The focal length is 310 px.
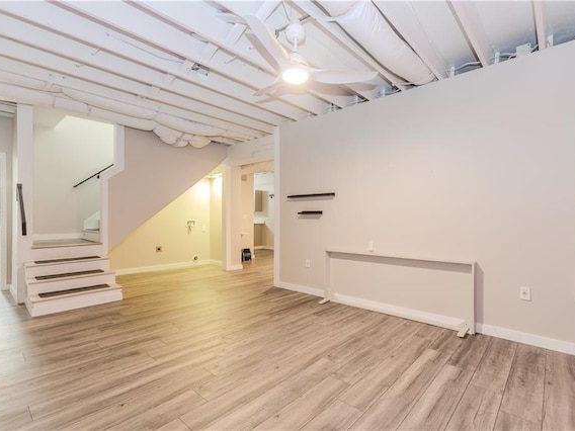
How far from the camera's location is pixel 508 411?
71.8 inches

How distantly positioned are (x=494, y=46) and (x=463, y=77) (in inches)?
14.5

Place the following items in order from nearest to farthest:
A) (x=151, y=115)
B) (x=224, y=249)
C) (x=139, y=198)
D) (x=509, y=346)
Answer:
1. (x=509, y=346)
2. (x=151, y=115)
3. (x=139, y=198)
4. (x=224, y=249)

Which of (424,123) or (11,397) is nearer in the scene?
(11,397)

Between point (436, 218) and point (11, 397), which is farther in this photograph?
point (436, 218)

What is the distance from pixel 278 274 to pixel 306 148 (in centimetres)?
210

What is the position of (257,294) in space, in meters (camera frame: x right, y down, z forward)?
(-0.43, 1.18, 4.56)

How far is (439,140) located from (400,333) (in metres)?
2.09

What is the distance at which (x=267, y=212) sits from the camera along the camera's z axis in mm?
10728

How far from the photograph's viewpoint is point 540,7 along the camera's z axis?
2.07 m

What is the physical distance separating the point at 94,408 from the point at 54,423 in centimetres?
20

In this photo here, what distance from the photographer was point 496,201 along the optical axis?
2.91 metres

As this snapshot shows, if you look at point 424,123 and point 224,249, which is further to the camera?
point 224,249

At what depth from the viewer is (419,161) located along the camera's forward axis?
343cm

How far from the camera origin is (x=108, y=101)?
152 inches

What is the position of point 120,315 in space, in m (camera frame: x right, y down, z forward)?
(-1.98, 1.19, 3.73)

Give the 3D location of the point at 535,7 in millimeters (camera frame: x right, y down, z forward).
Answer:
(1740, -1461, 2088)

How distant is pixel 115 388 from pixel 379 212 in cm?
310

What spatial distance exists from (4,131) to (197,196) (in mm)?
3414

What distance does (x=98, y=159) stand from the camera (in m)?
6.29

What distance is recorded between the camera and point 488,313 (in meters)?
2.96

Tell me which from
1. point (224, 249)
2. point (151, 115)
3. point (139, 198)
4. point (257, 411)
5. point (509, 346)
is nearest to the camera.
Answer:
point (257, 411)

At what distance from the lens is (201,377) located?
7.46ft
